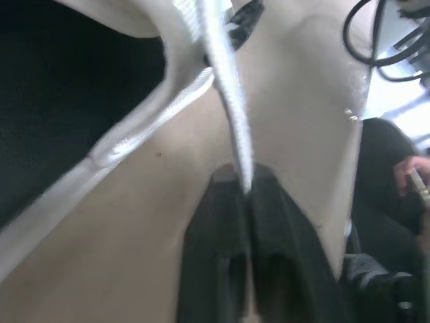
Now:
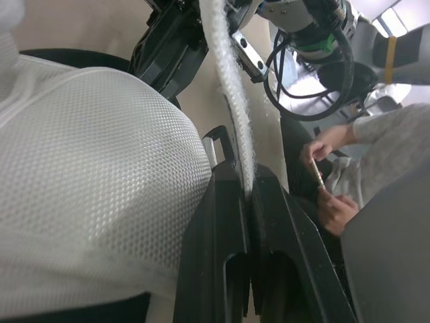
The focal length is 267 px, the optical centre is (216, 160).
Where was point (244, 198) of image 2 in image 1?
on the gripper
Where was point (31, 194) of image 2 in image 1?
out of view
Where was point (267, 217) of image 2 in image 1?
on the gripper
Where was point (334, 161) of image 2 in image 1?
out of view
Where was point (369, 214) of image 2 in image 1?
out of view
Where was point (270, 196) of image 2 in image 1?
on the gripper
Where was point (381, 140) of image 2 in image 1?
out of view
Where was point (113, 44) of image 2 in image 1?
out of view
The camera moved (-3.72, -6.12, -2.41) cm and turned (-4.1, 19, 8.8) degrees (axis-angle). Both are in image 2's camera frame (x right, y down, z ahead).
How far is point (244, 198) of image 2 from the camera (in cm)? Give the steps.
Match in image 1: it moves with the camera, so can't triangulate
Estimated depth ~ 7.0 cm
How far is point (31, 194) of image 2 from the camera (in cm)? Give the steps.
Match in image 1: out of view, so can't triangulate
Estimated depth ~ 6.3 cm
